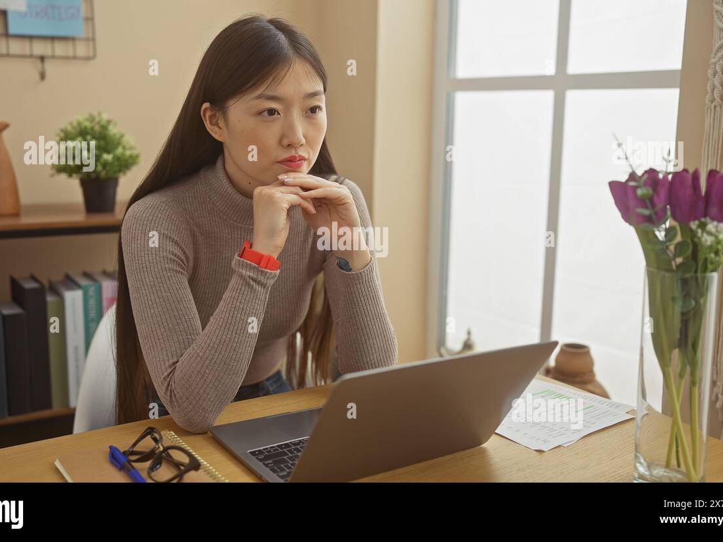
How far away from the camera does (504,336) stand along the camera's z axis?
251 cm

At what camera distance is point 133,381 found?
1.32 m

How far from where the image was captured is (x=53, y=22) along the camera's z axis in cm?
226

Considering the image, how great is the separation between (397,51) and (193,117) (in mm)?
1286

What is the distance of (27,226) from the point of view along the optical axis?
196cm

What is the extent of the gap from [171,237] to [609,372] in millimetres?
1403

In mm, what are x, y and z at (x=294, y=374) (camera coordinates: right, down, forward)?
(-154, 236, 1691)

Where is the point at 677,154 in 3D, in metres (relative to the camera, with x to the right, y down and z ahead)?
(0.72, -0.26, 1.70)

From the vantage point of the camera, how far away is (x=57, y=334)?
211 centimetres

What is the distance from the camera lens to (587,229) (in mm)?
2166

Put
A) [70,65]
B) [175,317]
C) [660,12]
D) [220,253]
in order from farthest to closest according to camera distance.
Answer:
[70,65]
[660,12]
[220,253]
[175,317]

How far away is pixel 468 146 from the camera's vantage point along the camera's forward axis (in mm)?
2548

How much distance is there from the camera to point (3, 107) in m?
2.24

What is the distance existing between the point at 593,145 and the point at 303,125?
3.66 ft

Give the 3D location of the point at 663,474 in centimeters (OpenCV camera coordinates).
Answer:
(36, 24, 88)

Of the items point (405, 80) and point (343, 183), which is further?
point (405, 80)

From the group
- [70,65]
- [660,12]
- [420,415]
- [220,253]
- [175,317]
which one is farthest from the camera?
[70,65]

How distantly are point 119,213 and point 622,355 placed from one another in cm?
148

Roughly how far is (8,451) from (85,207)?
1.33 metres

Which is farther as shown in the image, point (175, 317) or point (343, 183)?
point (343, 183)

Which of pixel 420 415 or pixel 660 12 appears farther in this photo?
pixel 660 12

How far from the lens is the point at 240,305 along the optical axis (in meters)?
1.15

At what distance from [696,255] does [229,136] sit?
2.75 ft
